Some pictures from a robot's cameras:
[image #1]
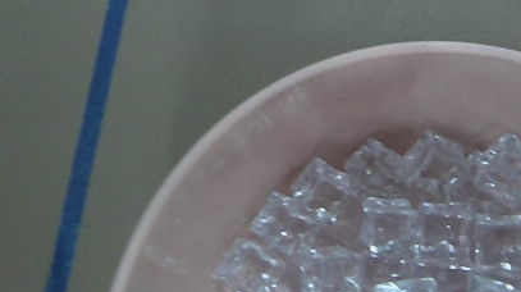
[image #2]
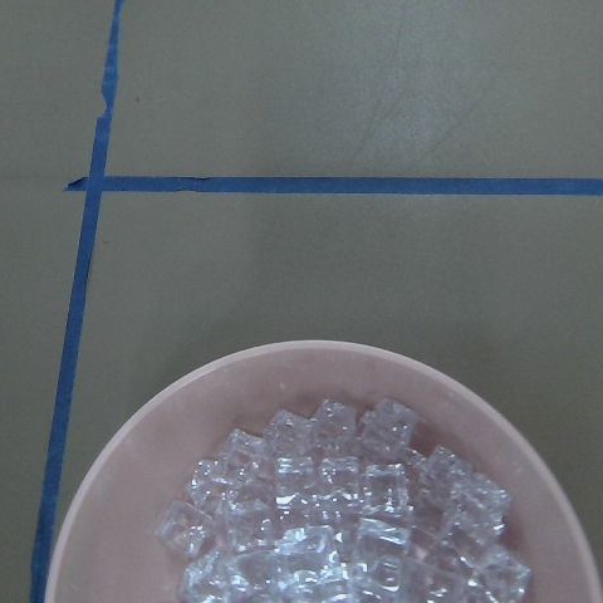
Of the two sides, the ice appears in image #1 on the right.
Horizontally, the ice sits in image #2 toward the left.
